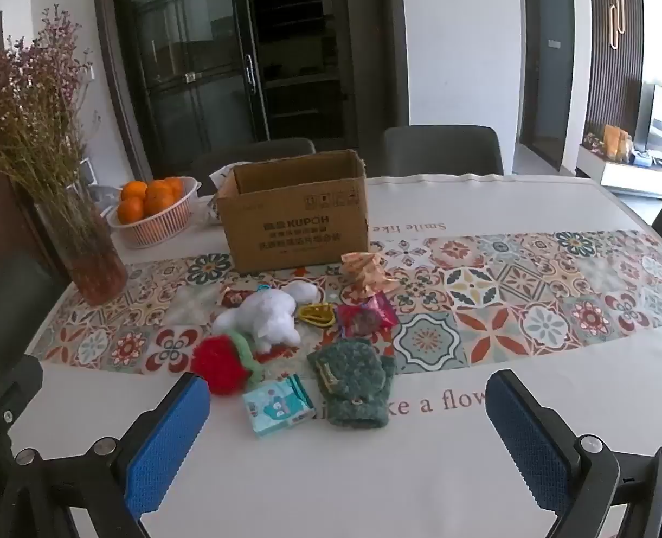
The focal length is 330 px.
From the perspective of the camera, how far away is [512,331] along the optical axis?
0.410 metres

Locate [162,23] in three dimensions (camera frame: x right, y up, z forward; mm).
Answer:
(-916, 1309, 1254)

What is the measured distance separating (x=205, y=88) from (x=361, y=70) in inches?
33.10

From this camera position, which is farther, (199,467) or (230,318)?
(230,318)

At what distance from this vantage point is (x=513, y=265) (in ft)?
1.692

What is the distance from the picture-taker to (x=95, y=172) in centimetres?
164.8

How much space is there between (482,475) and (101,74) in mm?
2192

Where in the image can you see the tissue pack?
(213, 207)

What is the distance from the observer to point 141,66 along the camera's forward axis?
1391 millimetres

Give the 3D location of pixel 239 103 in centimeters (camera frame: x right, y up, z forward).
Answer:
(-49.1, 87.4, 156.8)

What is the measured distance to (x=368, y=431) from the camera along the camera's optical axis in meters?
0.332

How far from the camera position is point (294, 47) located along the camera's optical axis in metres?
1.594

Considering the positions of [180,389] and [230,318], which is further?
[230,318]

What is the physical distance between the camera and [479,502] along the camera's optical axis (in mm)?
246

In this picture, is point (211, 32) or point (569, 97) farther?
point (569, 97)

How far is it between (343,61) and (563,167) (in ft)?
7.624

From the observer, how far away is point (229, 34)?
133.1 centimetres

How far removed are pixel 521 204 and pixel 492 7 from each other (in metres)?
1.214
